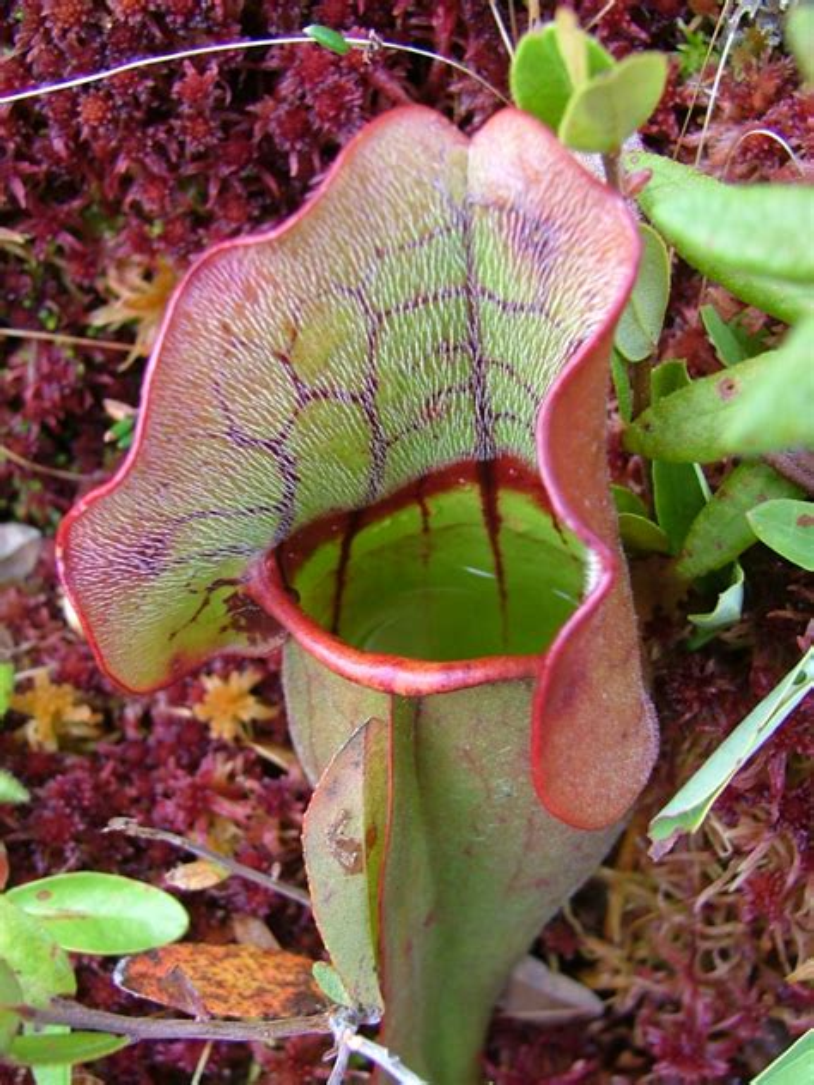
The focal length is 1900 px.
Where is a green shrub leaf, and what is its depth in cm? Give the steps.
Pixel: (675, 478)
Edges: (668, 361), (679, 550)
Apparent size = sqrt((679 - 668)^2 + (550 - 361)^2) = 189 px
Physical size ≈ 2.6 cm
Distance from the camera = focal length * physical size / apparent size = 1900 * 2.6 / 189 = 26.1 cm
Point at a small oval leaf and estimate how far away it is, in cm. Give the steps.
Pixel: (102, 912)
Edges: (7, 895), (188, 926)
Apparent size = sqrt((188 - 7)^2 + (926 - 895)^2) = 184 px
Physical size ≈ 2.5 cm
Distance from the camera = focal length * physical size / apparent size = 1900 * 2.5 / 184 = 25.8 cm
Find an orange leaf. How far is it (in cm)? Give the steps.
Pixel: (224, 981)
Edges: (115, 970), (320, 991)
Apparent size = sqrt((320 - 115)^2 + (991 - 970)^2) = 206 px
Physical size ≈ 2.8 cm
Distance from the camera = focal length * physical size / apparent size = 1900 * 2.8 / 206 = 25.8 cm
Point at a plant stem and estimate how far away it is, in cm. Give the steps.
Pixel: (169, 1024)
Edges: (14, 1010), (330, 1030)
Apparent size = sqrt((330 - 14)^2 + (1030 - 1010)^2) = 317 px
Physical size ≈ 3.8 cm
Distance from the camera = focal length * physical size / apparent size = 1900 * 3.8 / 317 = 22.8 cm
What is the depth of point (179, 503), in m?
0.223
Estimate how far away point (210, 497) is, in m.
0.224
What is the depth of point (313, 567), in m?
0.248
